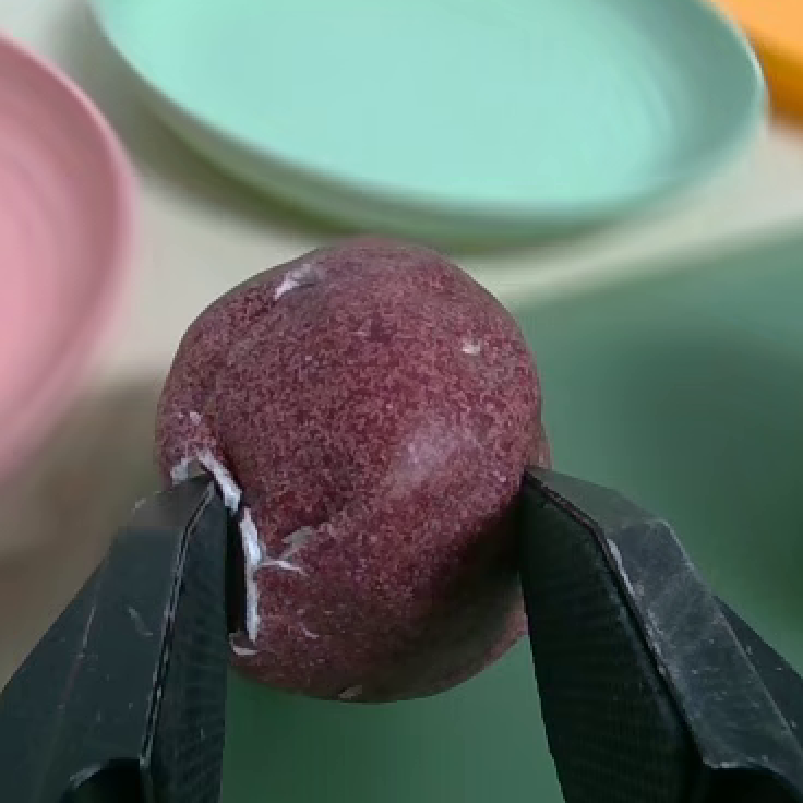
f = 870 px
How long is it, the dark red round fruit at (352, 389)?
[A] 5.9 centimeters
[B] 11.1 centimeters
A

Teleop here, how wide is the dark red round fruit at (352, 389) so I can set the jaws?
[A] 2.4 centimeters
[B] 4.0 centimeters
B

